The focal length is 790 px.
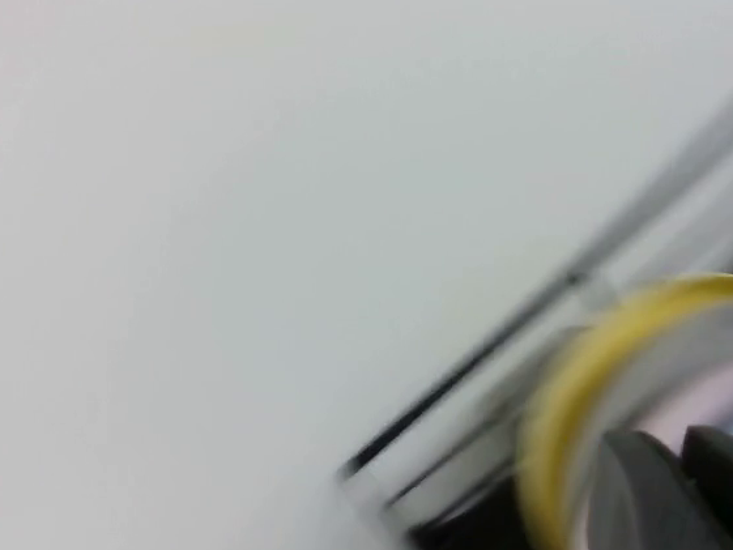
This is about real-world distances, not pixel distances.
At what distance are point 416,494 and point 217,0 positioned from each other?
34.8 centimetres

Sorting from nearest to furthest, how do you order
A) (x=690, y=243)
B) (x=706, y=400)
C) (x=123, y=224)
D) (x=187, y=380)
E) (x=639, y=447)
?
1. (x=639, y=447)
2. (x=706, y=400)
3. (x=123, y=224)
4. (x=187, y=380)
5. (x=690, y=243)

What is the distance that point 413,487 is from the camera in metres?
0.54

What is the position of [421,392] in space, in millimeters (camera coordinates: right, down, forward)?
(36, 76, 509)

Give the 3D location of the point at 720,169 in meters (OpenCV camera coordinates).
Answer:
(0.244, -0.073, 0.554)

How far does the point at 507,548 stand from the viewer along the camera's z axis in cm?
54.3

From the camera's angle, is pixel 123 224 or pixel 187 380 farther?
pixel 187 380

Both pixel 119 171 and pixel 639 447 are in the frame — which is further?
pixel 119 171

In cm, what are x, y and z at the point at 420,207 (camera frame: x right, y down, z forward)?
(3.1, -3.9, 45.6)

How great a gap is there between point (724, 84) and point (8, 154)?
0.44 m

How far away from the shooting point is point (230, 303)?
1.395 feet

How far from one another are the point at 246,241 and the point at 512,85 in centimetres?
17.7

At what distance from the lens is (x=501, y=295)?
1.666 feet

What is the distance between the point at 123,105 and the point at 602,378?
0.25 metres

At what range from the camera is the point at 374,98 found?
418 millimetres

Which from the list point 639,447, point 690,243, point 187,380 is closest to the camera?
point 639,447

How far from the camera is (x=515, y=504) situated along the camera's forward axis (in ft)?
1.84

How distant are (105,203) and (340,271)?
0.14 m

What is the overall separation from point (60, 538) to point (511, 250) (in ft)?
1.03

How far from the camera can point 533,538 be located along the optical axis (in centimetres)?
53.6

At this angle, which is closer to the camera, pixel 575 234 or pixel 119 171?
pixel 119 171

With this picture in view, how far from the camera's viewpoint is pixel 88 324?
396 millimetres

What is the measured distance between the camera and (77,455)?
0.42m
